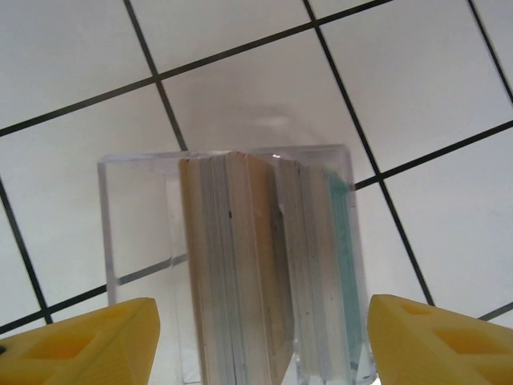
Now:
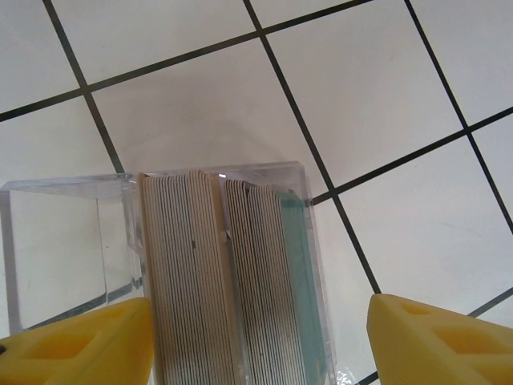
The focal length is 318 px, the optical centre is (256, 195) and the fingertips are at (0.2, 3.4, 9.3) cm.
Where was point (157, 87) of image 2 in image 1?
[218, 76]
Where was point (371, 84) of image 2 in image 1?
[422, 72]
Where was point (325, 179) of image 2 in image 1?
[372, 163]
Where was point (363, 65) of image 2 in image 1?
[415, 53]
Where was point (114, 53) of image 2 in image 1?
[181, 44]
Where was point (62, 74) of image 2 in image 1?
[137, 64]
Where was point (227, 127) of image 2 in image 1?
[280, 112]
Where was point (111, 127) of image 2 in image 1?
[177, 112]
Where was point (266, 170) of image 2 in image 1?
[313, 152]
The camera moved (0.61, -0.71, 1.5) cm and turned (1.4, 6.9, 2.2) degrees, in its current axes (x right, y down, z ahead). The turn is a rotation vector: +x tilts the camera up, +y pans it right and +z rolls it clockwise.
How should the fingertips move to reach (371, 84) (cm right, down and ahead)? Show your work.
In image 1: (422, 72)
Lens distortion: small
Without the rotation = (422, 72) rotated by (-1.4, -6.9, -2.2) degrees = (370, 82)
Shift in y = 82 - 84 = -2 px, too small to triangulate
Estimated depth: about 19.0 cm
Right of the camera = (x - centre x) * depth / focal length = (371 - 256) * 19.0 / 318 = 6.9 cm
Down from the camera = (y - centre y) * depth / focal length = (84 - 195) * 19.0 / 318 = -6.6 cm
Offset = (right, down, depth) - fingertips = (6.9, -6.6, 19.0) - (0.2, 3.4, 9.3) = (6.7, -10.0, 9.7) cm
If I closed now, would that point be between the fingertips? no
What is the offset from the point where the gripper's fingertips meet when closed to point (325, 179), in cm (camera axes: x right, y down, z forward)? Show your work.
In image 1: (372, 163)
Lens distortion: small
Without the rotation = (372, 163) rotated by (-1.4, -6.9, -2.2) degrees = (329, 168)
Shift in y = 168 - 179 = -11 px
Pixels from centre = 168 - 195 = -27 px
Depth = (focal length * move down - pixels from centre * move ahead) / shift = (318 * (-0.71) - (-27) * 1.5) / (-11) = (-225.78 - (-40.5)) / (-11) = -185.28 / (-11) = 16.8 cm
Right of the camera = (x - centre x) * depth / focal length = (325 - 256) * 16.8 / 318 = 3.6 cm
Down from the camera = (y - centre y) * depth / focal length = (179 - 195) * 16.8 / 318 = -0.8 cm
Offset = (right, down, depth) - fingertips = (3.6, -0.8, 16.8) - (0.2, 3.4, 9.3) = (3.4, -4.2, 7.5) cm
If I closed now, would that point be between the fingertips? no
